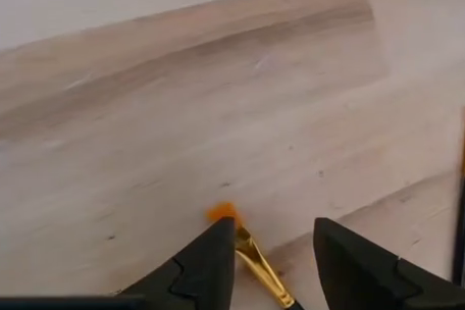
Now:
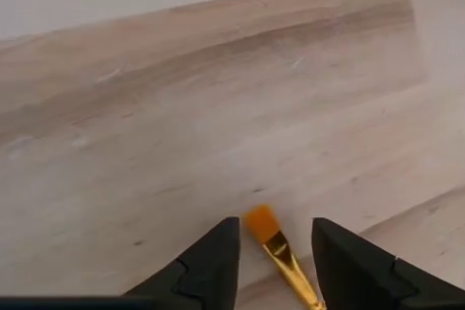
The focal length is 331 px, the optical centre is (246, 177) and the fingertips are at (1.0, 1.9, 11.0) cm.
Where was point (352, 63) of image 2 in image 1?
[314, 61]
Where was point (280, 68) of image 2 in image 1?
[244, 69]
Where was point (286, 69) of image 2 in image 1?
[249, 70]
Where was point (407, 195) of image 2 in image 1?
[376, 186]
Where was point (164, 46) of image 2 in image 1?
[131, 53]
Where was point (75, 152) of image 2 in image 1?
[51, 152]
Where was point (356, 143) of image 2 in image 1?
[322, 137]
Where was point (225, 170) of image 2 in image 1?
[194, 166]
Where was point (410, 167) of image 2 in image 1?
[377, 159]
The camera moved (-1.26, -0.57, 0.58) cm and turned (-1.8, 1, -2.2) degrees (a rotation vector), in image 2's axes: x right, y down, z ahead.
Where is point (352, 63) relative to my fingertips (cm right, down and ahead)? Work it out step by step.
Match in image 1: (314, 61)
Lens distortion: small
Corrected for the turn = (314, 61) rotated by (1.8, -1, 2.2) degrees = (313, 52)
Disparity in x = 313 − 352 = -39 px
Pixels from centre = 313 − 246 = 67 px
Depth = (focal length × move right − pixels from centre × move ahead) / disparity = (331 × (-1.26) − 67 × 0.58) / (-39) = (-417.06 − 38.86) / (-39) = -455.92 / (-39) = 11.7 cm
Right of the camera = (x − centre x) × depth / focal length = (352 − 246) × 11.7 / 331 = 3.7 cm
Down from the camera = (y − centre y) × depth / focal length = (63 − 177) × 11.7 / 331 = -4.0 cm
From the fingertips = (right, down, depth) − fingertips = (3.7, -4.0, 11.7) − (1.0, 1.9, 11.0) = (2.7, -5.9, 0.7) cm
Between the fingers? no
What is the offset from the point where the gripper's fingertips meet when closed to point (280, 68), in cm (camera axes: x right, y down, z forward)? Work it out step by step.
Match in image 1: (244, 69)
Lens distortion: small
Corrected for the turn = (244, 69) rotated by (1.8, -1, 2.2) degrees = (243, 57)
Disparity in x = 243 − 280 = -37 px
Pixels from centre = 243 − 246 = -3 px
Depth = (focal length × move right − pixels from centre × move ahead) / disparity = (331 × (-1.26) − (-3) × 0.58) / (-37) = (-417.06 − (-1.74)) / (-37) = -415.32 / (-37) = 11.2 cm
Right of the camera = (x − centre x) × depth / focal length = (280 − 246) × 11.2 / 331 = 1.2 cm
Down from the camera = (y − centre y) × depth / focal length = (68 − 177) × 11.2 / 331 = -3.7 cm
From the fingertips = (right, down, depth) − fingertips = (1.2, -3.7, 11.2) − (1.0, 1.9, 11.0) = (0.2, -5.6, 0.2) cm
Between the fingers? no
